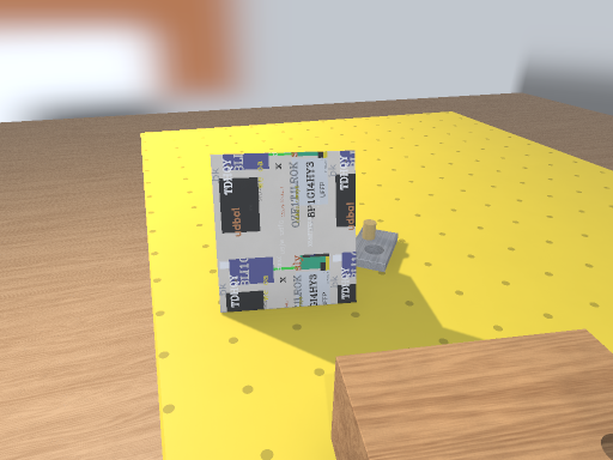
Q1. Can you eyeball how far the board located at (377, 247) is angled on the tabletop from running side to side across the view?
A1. 70°

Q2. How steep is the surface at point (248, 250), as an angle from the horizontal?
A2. 73°

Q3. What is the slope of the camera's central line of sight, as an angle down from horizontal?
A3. 27°

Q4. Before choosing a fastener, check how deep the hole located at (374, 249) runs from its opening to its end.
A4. 0.3 inches

